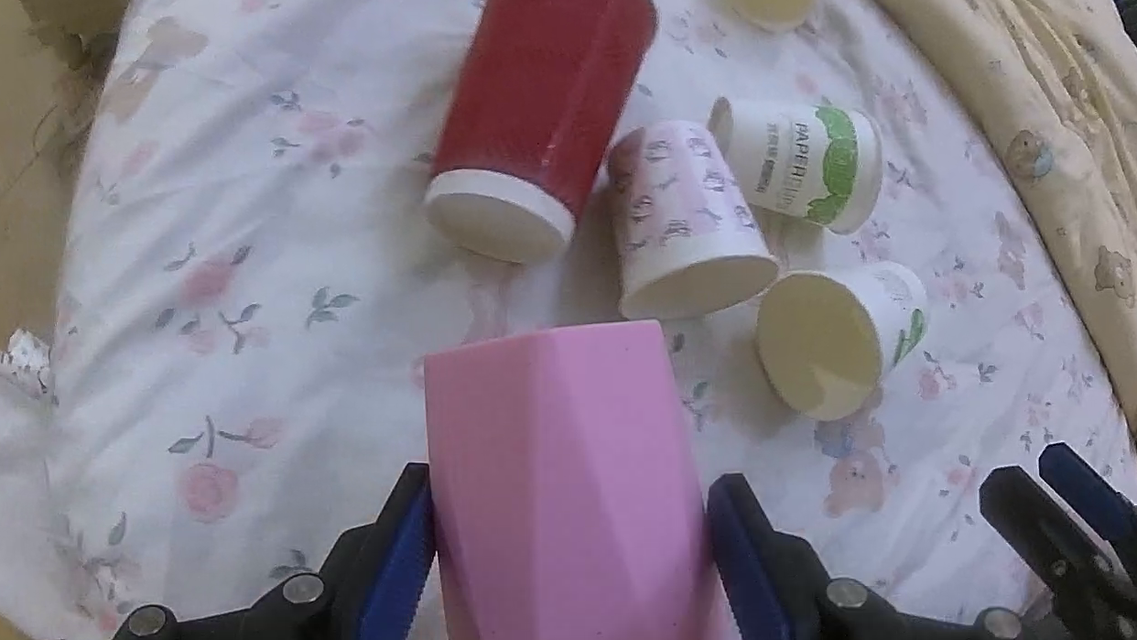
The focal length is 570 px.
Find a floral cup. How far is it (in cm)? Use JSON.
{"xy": [686, 219], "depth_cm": 20.9}
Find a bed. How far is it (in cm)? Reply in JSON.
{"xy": [251, 210], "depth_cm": 20.3}
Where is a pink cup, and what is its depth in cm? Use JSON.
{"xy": [580, 548], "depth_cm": 9.1}
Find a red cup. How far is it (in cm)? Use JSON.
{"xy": [539, 100], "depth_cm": 19.7}
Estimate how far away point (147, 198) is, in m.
0.177
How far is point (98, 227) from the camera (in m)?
0.167
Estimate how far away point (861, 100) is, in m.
0.365
